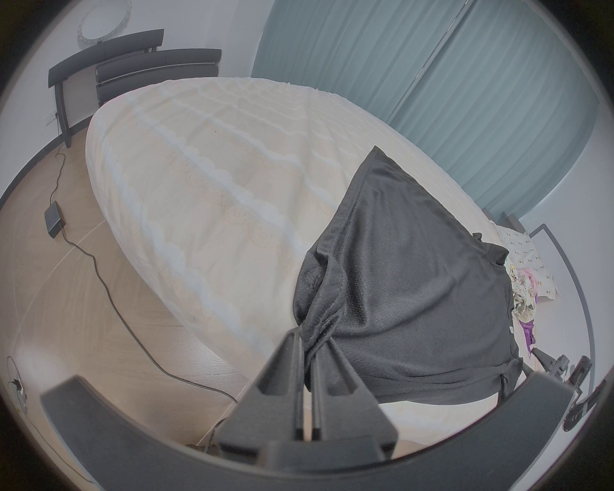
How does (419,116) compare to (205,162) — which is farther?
(419,116)

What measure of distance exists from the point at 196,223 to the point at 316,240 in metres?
0.09

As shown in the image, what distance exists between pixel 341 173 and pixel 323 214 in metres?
0.10

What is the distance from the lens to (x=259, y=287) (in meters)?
0.10

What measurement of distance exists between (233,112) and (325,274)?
0.30 meters

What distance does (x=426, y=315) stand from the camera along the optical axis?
14.0 centimetres

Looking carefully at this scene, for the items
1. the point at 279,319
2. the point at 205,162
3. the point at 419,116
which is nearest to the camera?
the point at 279,319

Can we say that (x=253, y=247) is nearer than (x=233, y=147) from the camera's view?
Yes

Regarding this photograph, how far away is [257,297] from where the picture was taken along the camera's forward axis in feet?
0.33

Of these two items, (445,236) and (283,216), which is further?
(445,236)

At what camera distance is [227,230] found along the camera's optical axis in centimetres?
11.4

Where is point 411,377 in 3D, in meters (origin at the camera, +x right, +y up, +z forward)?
(0.092, -0.116, 0.105)

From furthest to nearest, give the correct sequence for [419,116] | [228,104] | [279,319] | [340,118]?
[419,116]
[340,118]
[228,104]
[279,319]

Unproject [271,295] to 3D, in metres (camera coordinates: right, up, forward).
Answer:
(-0.022, -0.032, 0.104)

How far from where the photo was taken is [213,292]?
0.304 feet

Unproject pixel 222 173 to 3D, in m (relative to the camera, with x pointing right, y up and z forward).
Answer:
(-0.079, 0.068, 0.139)

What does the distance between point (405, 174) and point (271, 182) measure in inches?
12.03

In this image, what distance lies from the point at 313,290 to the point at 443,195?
0.59 m

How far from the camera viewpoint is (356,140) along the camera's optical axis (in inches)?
13.57

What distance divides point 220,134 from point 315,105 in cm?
42.9

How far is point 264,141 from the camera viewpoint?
0.19 m

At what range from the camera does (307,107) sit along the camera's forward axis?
363 millimetres

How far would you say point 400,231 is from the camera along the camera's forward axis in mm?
193
